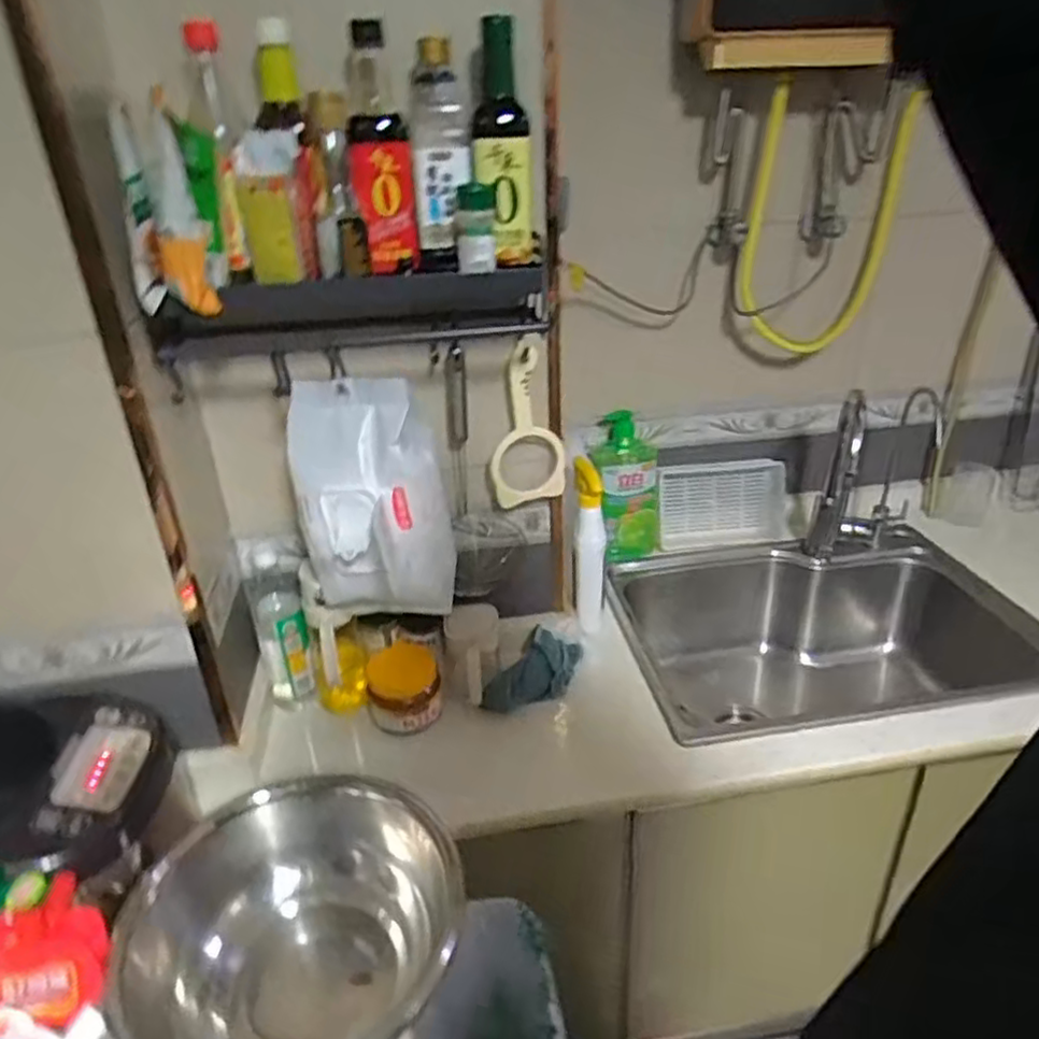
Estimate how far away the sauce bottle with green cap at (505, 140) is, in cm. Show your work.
Edges: (494, 14), (509, 267)
True size ≈ 23.7 cm
Apparent size = √((509 - 494)² + (267 - 14)²) = 253 px
Focal length ≈ 730 px
Distance = focal length · true size / apparent size = 730 · 23.7 / 253 = 68.4 cm
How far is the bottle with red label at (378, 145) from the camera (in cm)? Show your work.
Edges: (367, 17), (389, 275)
True size ≈ 24.0 cm
Apparent size = √((389 - 367)² + (275 - 17)²) = 259 px
Distance = focal length · true size / apparent size = 730 · 24.0 / 259 = 67.6 cm
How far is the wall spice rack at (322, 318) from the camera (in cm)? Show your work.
Edges: (146, 328), (544, 296)
True size ≈ 40.3 cm
Apparent size = √((544 - 146)² + (328 - 296)²) = 399 px
Distance = focal length · true size / apparent size = 730 · 40.3 / 399 = 73.7 cm
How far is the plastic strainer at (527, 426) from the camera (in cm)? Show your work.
Edges: (516, 342), (553, 499)
True size ≈ 19.6 cm
Apparent size = √((553 - 516)² + (499 - 342)²) = 161 px
Distance = focal length · true size / apparent size = 730 · 19.6 / 161 = 88.9 cm
